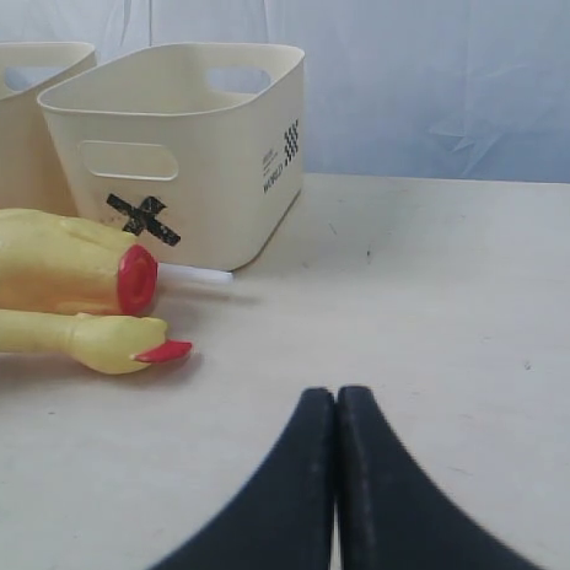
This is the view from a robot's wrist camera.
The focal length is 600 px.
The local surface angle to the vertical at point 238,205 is 6 degrees.
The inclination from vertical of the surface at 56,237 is 68 degrees.
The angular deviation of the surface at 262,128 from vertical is 6 degrees.
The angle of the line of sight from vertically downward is 57 degrees.
